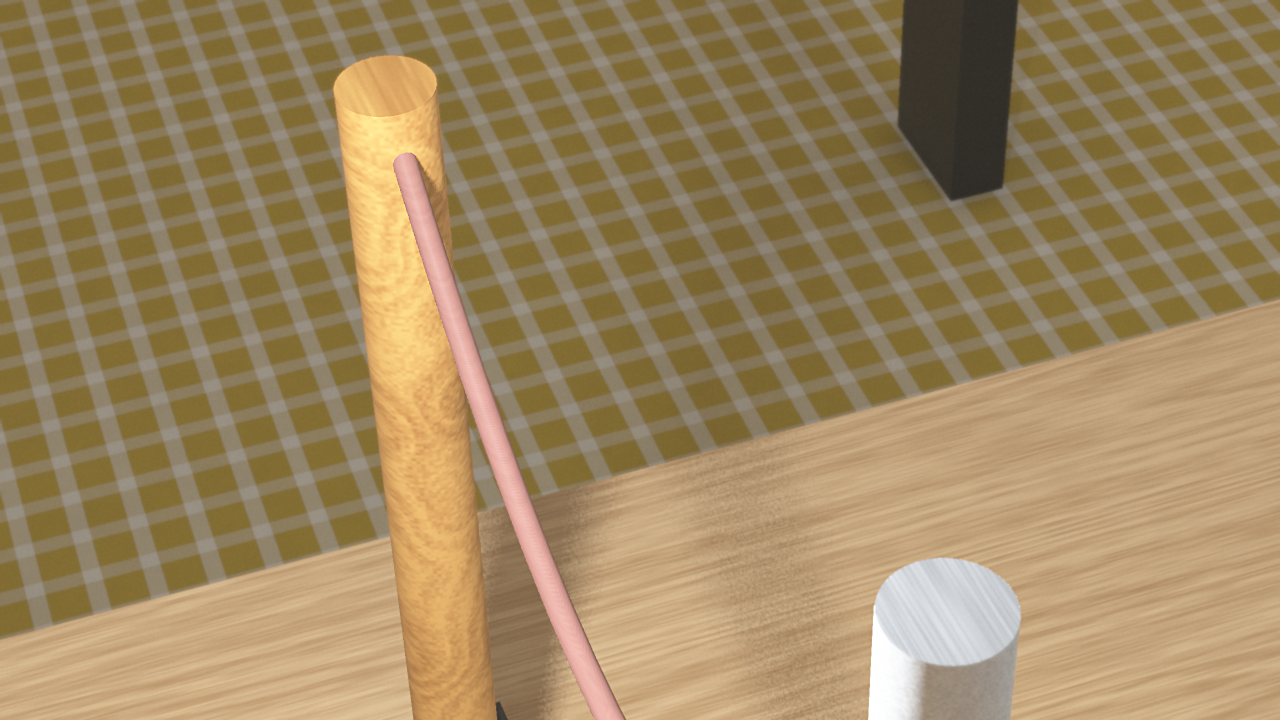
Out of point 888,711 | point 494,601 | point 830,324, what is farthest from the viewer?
point 830,324

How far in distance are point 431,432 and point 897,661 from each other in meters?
0.322

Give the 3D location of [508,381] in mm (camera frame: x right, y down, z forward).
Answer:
(-99, 16, 2009)

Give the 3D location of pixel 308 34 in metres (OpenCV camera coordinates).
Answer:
(-0.291, -0.286, 2.350)

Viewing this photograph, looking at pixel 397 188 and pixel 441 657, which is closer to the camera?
pixel 397 188

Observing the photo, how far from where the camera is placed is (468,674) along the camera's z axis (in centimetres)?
68.8

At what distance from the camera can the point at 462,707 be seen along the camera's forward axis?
69.5cm

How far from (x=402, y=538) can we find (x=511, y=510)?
109mm

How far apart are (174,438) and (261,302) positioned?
159 millimetres

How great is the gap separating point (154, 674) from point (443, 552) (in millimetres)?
209

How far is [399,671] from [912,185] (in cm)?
139.4

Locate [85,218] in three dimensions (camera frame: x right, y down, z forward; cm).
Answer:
(-44.9, -11.5, 216.7)

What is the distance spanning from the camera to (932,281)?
6.829 ft

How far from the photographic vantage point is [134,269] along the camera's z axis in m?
2.117

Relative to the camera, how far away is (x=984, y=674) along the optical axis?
1.037 ft

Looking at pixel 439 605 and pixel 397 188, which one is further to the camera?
pixel 439 605

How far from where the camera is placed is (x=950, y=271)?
2090mm

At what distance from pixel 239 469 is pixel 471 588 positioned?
4.266ft

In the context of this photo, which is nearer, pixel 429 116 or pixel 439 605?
pixel 429 116

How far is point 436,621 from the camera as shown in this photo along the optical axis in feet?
2.205

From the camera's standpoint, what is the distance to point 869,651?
83.0cm

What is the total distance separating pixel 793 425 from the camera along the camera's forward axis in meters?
1.965

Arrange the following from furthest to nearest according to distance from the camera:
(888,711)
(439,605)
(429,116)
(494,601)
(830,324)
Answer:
1. (830,324)
2. (494,601)
3. (439,605)
4. (429,116)
5. (888,711)
